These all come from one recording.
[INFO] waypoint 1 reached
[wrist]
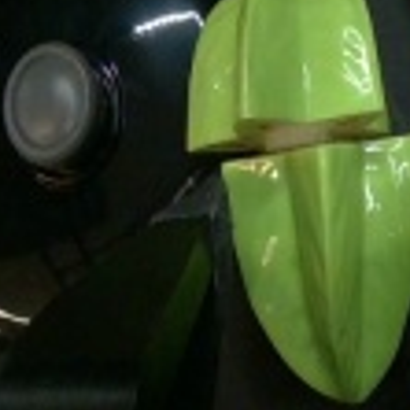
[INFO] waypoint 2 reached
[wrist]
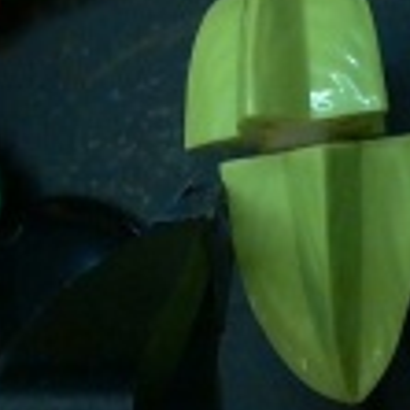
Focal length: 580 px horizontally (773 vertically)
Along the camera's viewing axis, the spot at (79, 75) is 21.9 centimetres out.
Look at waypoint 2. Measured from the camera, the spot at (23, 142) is 23.0 centimetres away.
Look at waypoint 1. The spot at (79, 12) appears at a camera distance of 17.7 centimetres.
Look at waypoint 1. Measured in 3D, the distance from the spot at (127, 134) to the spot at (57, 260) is 3.2 centimetres.
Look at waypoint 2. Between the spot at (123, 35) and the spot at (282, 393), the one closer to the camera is the spot at (282, 393).
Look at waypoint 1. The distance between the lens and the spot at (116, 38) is 17.4 centimetres.
